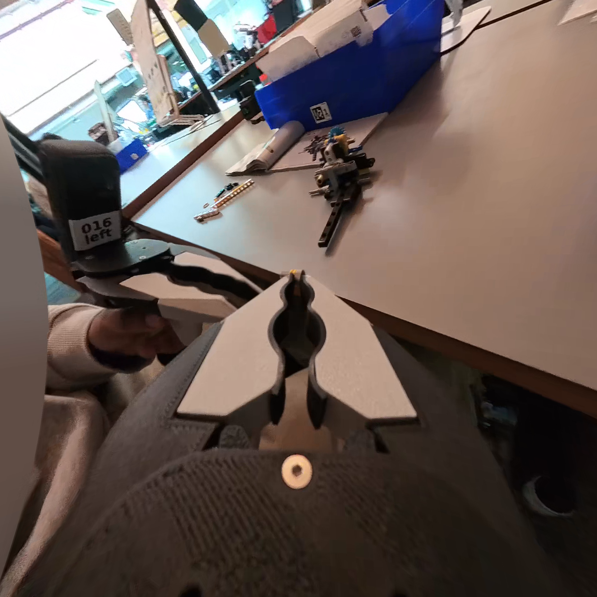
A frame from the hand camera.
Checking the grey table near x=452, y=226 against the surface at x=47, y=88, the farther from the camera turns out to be the surface at x=47, y=88.
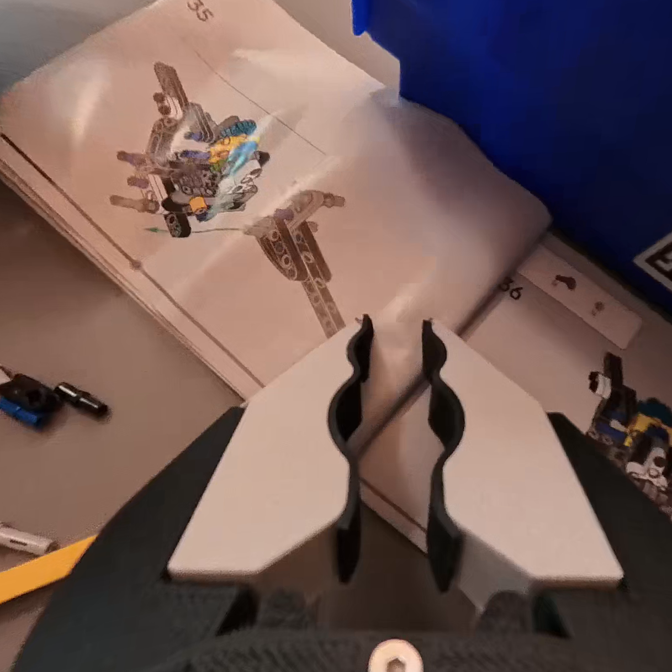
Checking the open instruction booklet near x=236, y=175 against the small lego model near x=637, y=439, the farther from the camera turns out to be the open instruction booklet.
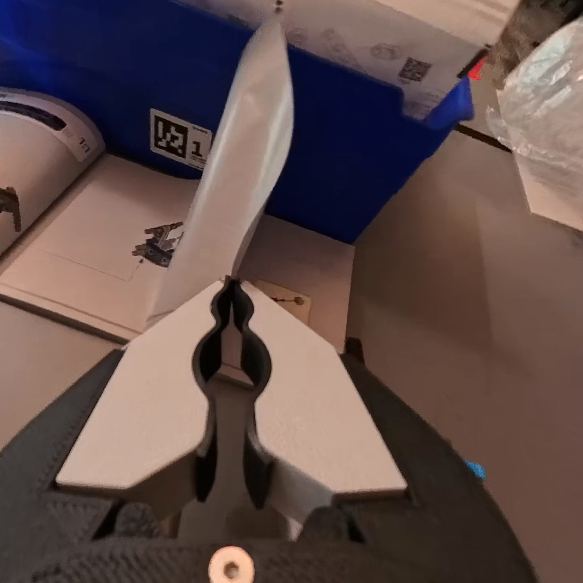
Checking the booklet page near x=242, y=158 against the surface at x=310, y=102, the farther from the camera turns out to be the surface at x=310, y=102.
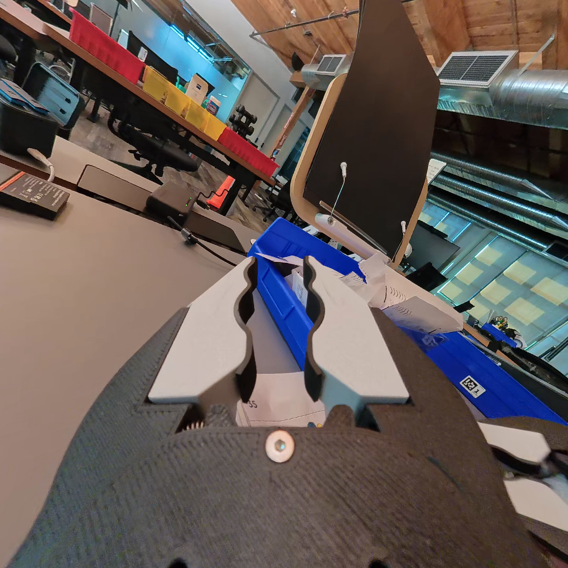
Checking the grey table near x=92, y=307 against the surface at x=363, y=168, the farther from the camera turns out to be the surface at x=363, y=168.
